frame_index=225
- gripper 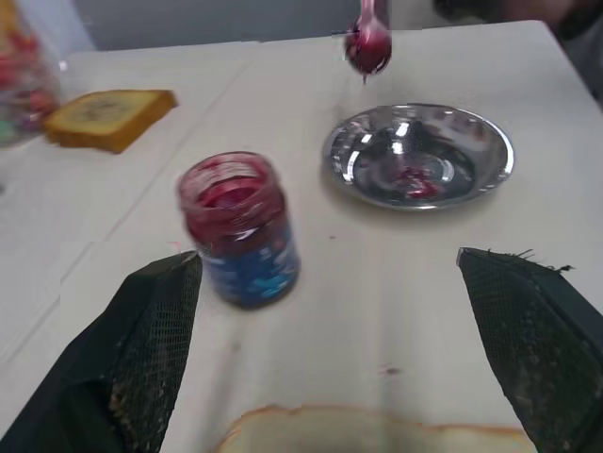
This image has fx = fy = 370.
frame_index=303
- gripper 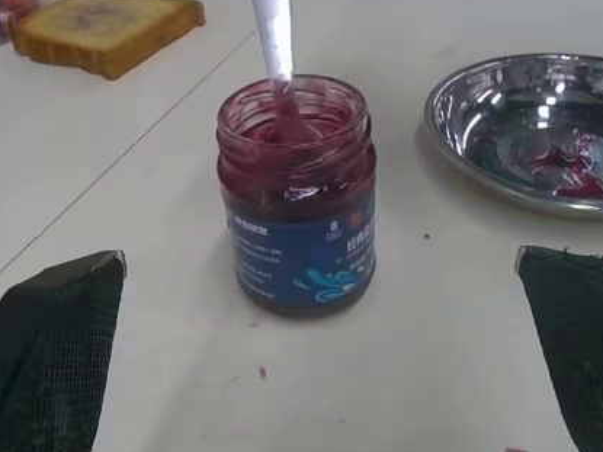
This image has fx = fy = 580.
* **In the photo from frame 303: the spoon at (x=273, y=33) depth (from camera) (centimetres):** 19.5
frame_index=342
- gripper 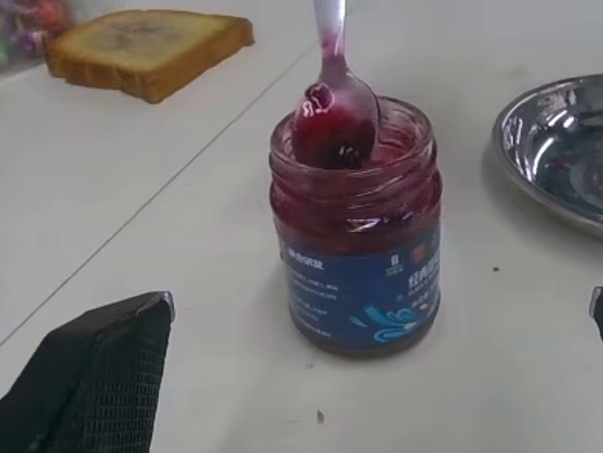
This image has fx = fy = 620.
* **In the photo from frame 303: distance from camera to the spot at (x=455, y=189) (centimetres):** 28.4
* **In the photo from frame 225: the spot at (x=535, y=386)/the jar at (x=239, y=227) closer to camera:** spot at (x=535, y=386)
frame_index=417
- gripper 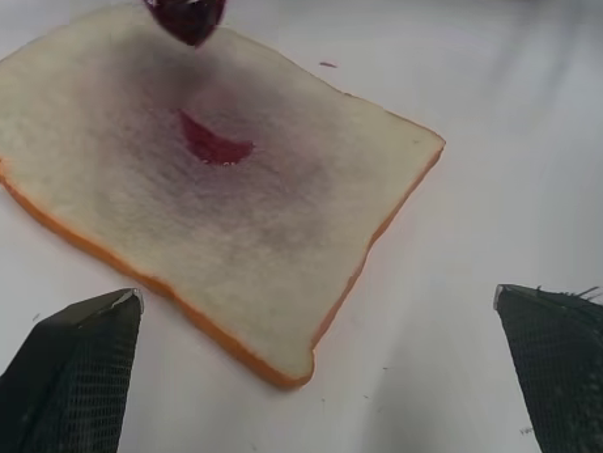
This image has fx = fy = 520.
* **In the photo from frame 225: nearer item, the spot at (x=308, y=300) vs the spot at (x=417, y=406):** spot at (x=417, y=406)
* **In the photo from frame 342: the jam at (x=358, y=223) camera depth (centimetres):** 18.3
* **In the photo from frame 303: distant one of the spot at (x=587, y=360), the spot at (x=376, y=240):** spot at (x=376, y=240)
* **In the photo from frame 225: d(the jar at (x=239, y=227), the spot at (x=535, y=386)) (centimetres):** 13.9
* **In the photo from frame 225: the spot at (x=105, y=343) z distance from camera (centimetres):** 6.0
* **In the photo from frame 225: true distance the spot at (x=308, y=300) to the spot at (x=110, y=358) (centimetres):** 17.6
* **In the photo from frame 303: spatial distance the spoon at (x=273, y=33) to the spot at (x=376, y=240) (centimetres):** 10.6
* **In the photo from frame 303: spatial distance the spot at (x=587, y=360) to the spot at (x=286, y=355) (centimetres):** 14.5
